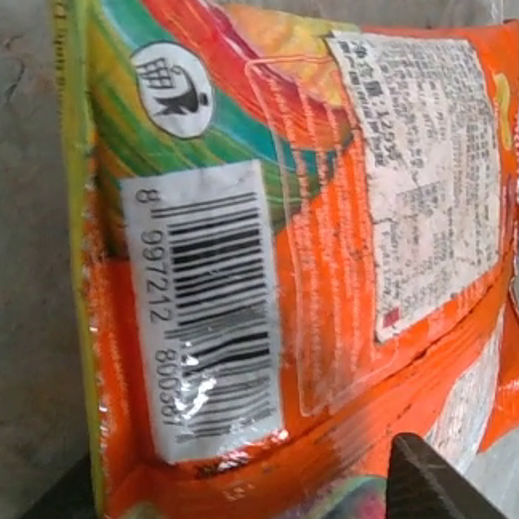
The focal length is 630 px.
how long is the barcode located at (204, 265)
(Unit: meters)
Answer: Approximately 0.035 m
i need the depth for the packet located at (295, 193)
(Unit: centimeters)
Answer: Approximately 8.2 cm
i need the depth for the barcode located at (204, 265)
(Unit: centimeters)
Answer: Approximately 7.4 cm
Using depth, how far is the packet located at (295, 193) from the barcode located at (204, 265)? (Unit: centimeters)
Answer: Approximately 1.7 cm
